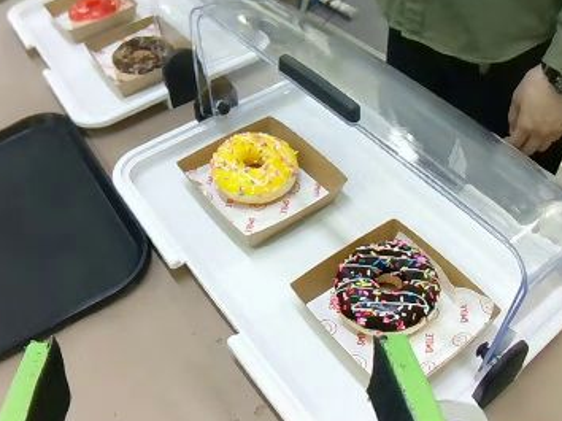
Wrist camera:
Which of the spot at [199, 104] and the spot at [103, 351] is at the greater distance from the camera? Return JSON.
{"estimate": "spot at [199, 104]"}

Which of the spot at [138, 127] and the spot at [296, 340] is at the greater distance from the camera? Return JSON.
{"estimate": "spot at [138, 127]"}

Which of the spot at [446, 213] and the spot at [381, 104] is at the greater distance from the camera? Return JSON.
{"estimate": "spot at [446, 213]"}

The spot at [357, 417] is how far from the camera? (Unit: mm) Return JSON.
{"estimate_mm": 450}

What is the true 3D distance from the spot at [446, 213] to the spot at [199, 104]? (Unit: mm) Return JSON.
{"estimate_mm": 308}

